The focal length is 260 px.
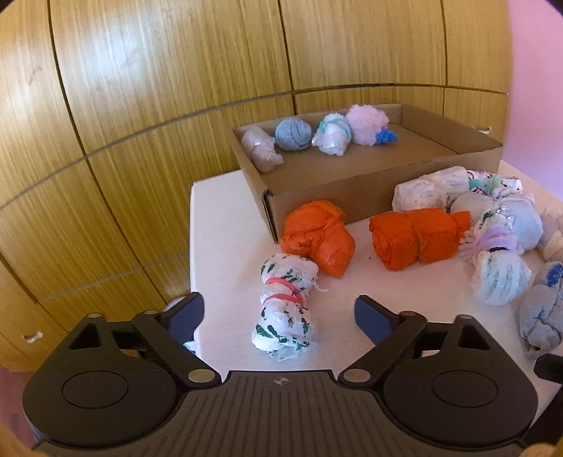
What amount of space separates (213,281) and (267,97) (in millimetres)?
288

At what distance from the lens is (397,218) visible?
18.0 centimetres

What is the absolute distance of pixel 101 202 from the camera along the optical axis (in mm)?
366

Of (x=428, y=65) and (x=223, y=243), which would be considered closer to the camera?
(x=223, y=243)

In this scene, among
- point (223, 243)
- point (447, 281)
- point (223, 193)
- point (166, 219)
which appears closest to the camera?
point (447, 281)

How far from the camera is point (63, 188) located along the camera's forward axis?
1.076ft

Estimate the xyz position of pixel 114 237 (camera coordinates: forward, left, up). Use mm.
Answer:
(413, 319, -5)

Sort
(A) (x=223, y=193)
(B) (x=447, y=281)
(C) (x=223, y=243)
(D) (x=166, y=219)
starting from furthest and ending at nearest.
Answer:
(D) (x=166, y=219) > (A) (x=223, y=193) > (C) (x=223, y=243) > (B) (x=447, y=281)

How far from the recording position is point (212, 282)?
0.194 metres

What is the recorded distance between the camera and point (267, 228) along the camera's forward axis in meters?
0.234

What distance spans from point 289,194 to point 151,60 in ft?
1.001

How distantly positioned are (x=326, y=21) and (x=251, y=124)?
20.7 cm

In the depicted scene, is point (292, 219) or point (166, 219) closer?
point (292, 219)

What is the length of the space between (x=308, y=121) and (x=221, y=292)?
286 mm

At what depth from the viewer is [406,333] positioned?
0.253 feet

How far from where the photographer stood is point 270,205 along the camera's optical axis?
199 mm

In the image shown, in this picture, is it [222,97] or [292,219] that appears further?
[222,97]

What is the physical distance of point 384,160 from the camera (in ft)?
1.017

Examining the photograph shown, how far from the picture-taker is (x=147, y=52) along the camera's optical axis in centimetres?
26.7

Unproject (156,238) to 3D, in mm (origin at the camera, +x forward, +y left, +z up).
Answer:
(445, 239, -7)

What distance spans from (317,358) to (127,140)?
394 mm

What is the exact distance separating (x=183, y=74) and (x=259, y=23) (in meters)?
0.132

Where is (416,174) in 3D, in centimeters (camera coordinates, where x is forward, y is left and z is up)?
(21.8, -12.1, 5.7)
